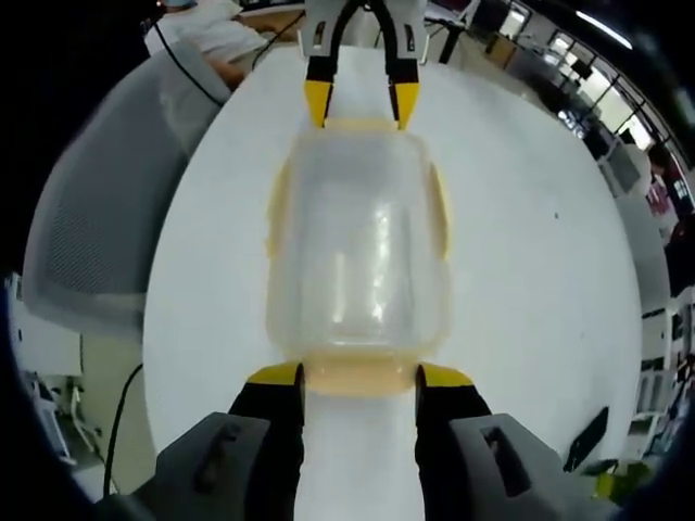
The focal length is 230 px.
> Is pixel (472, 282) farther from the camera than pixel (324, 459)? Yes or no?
Yes
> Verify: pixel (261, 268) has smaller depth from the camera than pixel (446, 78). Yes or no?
Yes
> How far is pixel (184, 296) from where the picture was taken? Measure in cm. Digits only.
18.4
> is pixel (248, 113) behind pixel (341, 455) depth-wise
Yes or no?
Yes
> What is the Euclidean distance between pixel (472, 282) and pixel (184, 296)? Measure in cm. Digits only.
29.9
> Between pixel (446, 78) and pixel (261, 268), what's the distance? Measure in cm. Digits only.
56.3
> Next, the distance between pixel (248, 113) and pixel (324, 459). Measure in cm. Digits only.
45.0
